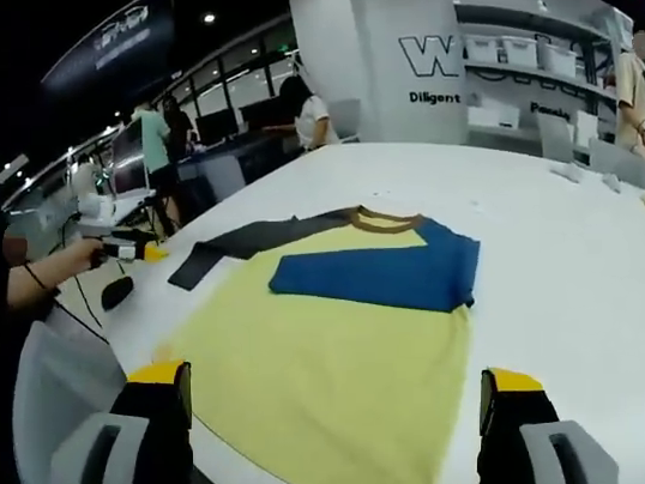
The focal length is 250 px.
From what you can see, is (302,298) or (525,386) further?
(302,298)

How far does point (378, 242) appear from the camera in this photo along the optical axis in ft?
1.329

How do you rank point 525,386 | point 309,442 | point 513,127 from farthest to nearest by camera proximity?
point 513,127, point 309,442, point 525,386

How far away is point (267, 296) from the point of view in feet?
1.142

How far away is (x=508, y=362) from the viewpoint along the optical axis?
7.27 inches

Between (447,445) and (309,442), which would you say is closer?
(447,445)

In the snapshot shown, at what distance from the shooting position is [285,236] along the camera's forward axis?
1.569ft

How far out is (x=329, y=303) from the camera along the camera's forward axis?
0.315 meters

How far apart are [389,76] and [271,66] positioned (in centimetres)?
193.8

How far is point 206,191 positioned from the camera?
8.087 feet

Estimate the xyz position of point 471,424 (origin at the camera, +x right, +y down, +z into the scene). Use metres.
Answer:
(0.128, 0.157, 0.148)

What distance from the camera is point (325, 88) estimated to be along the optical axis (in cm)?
227.8

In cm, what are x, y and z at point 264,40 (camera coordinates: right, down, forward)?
(-90.1, -306.5, 286.2)

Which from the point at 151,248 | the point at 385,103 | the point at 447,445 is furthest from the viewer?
the point at 385,103

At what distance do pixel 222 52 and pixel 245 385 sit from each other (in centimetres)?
479.6

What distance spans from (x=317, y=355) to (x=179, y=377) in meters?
0.193

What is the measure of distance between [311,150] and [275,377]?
2.087 m

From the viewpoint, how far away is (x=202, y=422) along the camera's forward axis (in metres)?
0.193

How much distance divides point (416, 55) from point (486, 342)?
2.746m

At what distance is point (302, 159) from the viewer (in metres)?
1.030

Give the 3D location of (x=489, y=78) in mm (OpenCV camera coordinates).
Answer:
(1591, -1622, 1676)

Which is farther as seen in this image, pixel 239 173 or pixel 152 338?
pixel 239 173

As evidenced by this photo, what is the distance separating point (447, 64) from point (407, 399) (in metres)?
2.770
